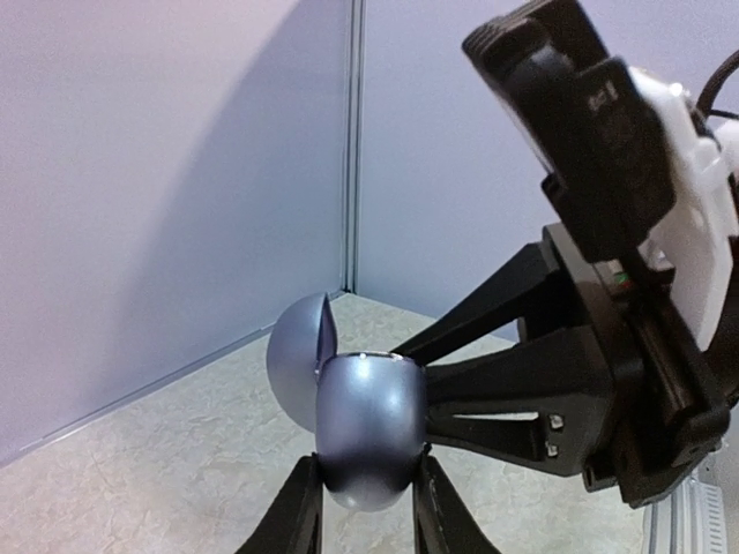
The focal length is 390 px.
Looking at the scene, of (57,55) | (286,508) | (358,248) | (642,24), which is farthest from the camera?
(358,248)

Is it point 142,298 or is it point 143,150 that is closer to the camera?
point 143,150

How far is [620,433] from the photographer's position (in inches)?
3.76

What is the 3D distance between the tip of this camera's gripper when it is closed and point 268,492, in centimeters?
38.7

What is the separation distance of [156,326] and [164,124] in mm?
324

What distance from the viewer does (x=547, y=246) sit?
0.408ft

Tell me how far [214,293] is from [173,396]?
8.07 inches

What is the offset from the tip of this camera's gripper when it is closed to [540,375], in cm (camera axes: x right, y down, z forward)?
(4.6, -2.5, 0.2)

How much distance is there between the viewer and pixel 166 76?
19.49 inches

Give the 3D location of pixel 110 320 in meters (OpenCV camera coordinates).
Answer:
(-0.388, 0.074, 0.508)

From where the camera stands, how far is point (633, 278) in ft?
0.321

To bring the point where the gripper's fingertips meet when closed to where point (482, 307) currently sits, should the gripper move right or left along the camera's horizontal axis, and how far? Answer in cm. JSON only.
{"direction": "right", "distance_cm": 3.7}

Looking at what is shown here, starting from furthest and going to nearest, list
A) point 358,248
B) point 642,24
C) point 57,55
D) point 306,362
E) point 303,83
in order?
point 358,248 > point 303,83 > point 642,24 > point 57,55 > point 306,362

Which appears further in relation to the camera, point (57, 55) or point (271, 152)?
point (271, 152)

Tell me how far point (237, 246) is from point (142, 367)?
27.9 cm

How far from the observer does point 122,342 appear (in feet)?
1.749

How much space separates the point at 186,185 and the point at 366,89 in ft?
1.640

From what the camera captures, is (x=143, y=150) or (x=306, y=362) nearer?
(x=306, y=362)

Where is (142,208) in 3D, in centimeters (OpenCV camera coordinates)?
(-33.6, -9.5, 52.2)

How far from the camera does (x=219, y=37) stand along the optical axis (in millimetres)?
550

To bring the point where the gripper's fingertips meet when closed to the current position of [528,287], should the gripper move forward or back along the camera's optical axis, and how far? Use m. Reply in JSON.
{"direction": "forward", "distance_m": 0.024}

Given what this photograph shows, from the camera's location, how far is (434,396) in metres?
0.114

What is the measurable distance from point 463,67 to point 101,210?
713 millimetres

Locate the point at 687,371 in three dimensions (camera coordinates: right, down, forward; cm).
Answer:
(8.2, 2.5, 7.5)

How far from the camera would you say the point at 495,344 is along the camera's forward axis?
0.743 m

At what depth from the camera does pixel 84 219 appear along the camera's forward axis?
44.7 centimetres

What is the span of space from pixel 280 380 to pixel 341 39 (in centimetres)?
89.3
